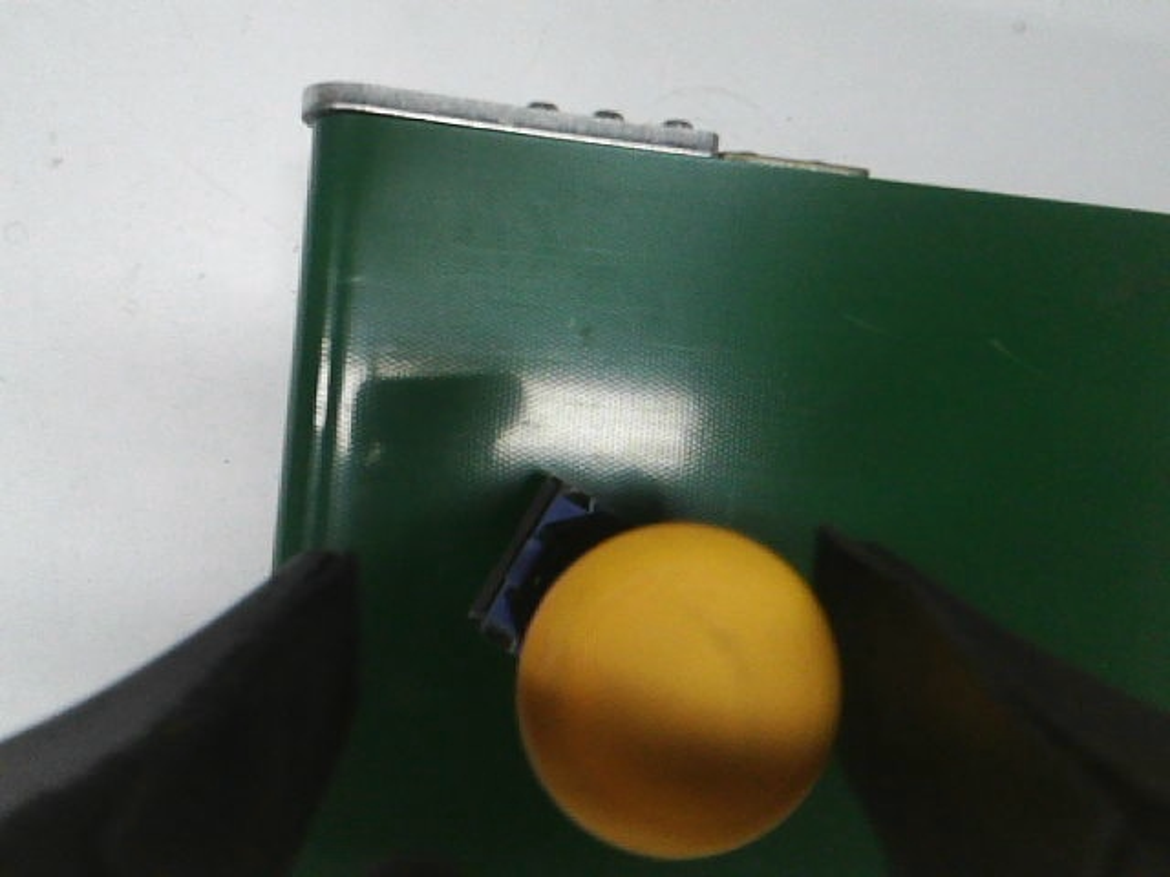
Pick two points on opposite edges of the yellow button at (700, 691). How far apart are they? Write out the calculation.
Actual span ≈ 4.2 cm
Edges: (516, 691), (840, 691)
Apparent span = 840 − 516 = 324 px
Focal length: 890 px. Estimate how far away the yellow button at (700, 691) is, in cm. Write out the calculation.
Distance from the camera = focal length × actual span ÷ apparent span = 890 × 4.2 ÷ 324 = 11.5 cm
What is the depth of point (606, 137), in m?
0.178
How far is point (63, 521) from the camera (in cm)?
22.8
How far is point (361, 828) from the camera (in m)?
0.169
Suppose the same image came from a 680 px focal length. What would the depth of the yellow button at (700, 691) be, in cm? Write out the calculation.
Distance from the camera = focal length × actual span ÷ apparent span = 680 × 4.2 ÷ 324 = 8.8 cm
